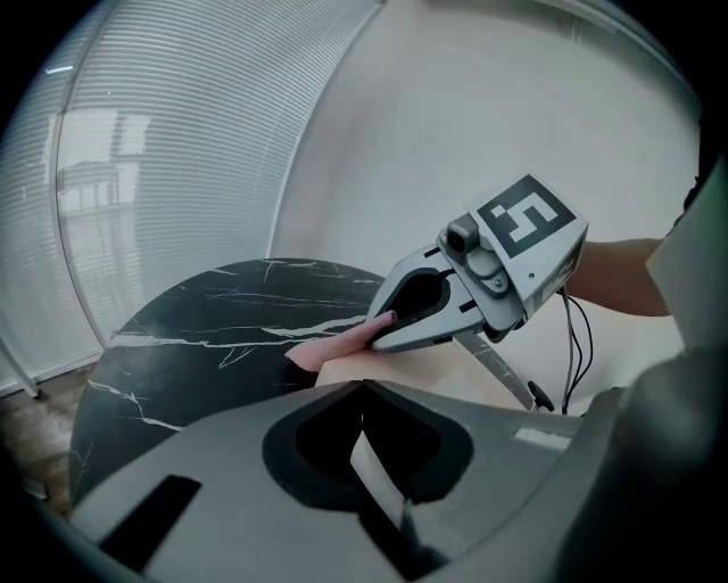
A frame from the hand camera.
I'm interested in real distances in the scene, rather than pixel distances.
The straight-line distance between the point at (383, 256) and the point at (521, 297) is 87.1 cm.
In the real scene, the point at (330, 399) and the point at (236, 333) are separated by 18.0 cm, point to point.
The distance from the point at (367, 343) to the point at (493, 171) is 90.2 cm.
The point at (236, 333) is at a depth of 18.6 cm.
In camera coordinates, the point at (367, 343) has a depth of 15.8 cm.
The point at (403, 362) is at a depth of 18.1 cm.
